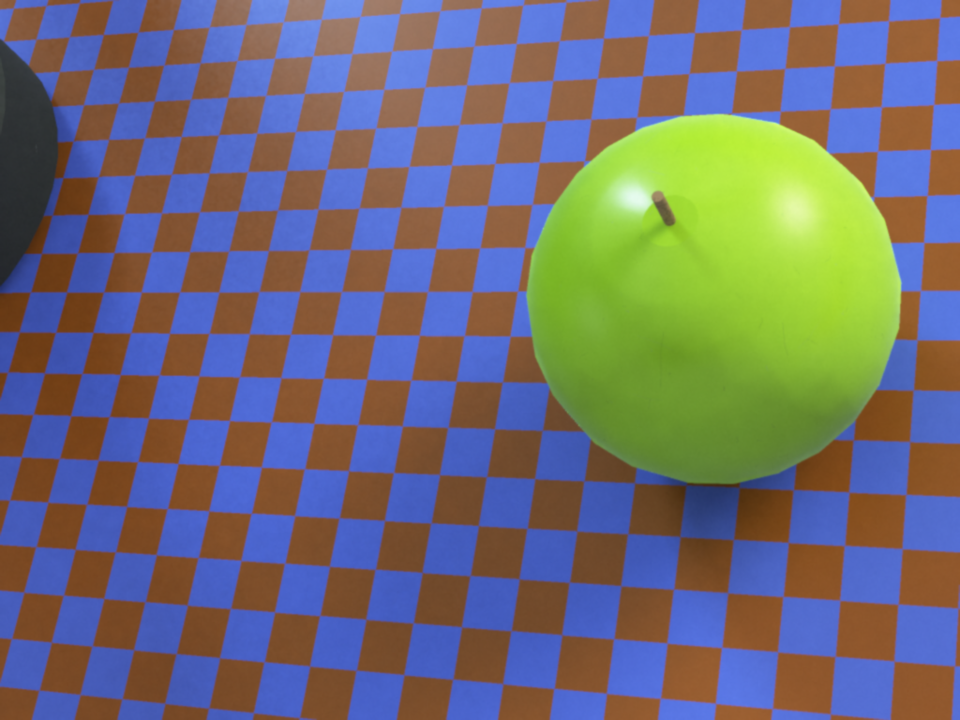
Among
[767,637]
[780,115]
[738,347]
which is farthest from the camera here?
[780,115]

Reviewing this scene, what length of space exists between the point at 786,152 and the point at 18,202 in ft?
0.78

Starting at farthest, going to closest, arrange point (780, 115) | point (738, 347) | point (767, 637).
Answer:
point (780, 115) → point (767, 637) → point (738, 347)

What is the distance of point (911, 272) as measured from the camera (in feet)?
1.29

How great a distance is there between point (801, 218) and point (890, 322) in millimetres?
32

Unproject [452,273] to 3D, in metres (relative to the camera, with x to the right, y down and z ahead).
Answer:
(-0.007, -0.023, 0.437)

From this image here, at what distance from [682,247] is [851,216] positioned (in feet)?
0.12

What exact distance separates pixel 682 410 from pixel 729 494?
0.06 m

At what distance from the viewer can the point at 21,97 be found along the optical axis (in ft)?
1.59

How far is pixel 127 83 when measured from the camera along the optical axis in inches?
19.86

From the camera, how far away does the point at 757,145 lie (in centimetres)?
34.3

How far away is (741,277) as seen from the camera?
1.076 ft

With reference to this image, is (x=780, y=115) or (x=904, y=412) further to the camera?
(x=780, y=115)

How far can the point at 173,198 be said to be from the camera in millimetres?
480

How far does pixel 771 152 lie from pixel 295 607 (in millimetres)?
164

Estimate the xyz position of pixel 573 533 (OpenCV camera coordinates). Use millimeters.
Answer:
(22, 41, 396)

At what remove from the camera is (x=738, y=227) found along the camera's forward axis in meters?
0.33

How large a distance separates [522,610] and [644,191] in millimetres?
109

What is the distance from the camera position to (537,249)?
361mm

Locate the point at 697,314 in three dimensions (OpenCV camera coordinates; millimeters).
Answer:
(43, -9, 329)

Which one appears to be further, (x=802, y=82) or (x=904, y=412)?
(x=802, y=82)

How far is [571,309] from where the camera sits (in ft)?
1.13

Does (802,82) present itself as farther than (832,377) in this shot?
Yes
